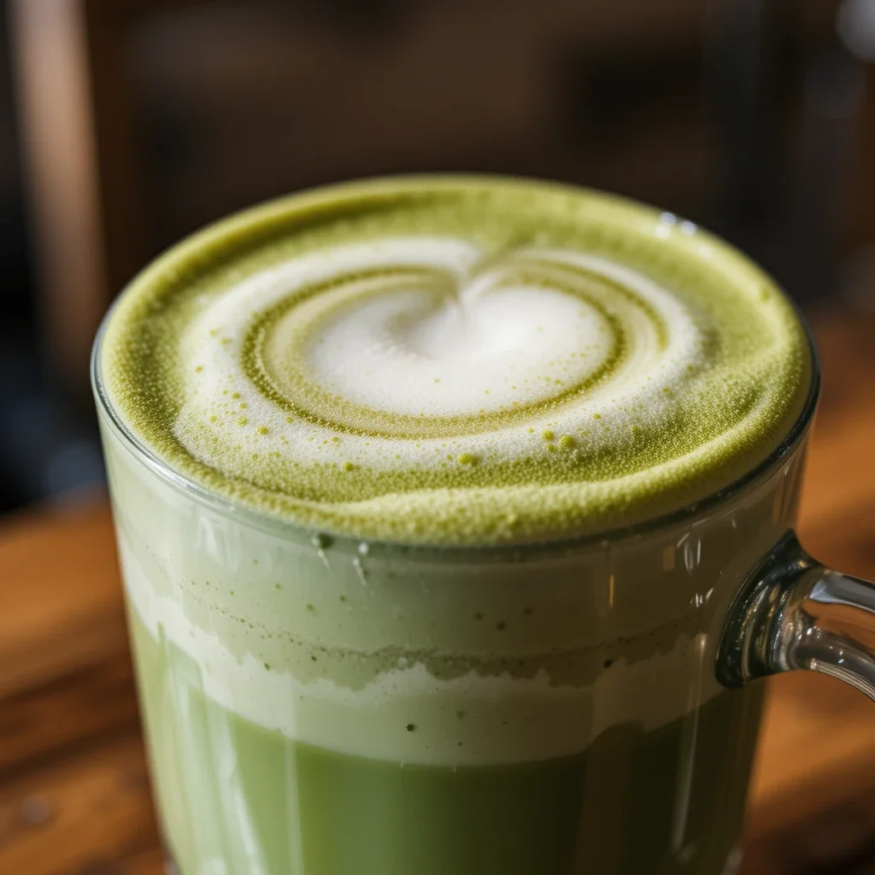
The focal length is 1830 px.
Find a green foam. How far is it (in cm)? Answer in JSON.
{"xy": [472, 481], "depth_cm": 20.2}
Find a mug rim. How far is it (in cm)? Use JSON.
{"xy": [425, 547], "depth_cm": 19.0}
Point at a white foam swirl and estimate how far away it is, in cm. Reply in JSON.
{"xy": [428, 355], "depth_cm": 23.0}
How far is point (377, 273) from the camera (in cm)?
25.0
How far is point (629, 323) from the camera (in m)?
0.236
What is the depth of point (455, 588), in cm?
19.2
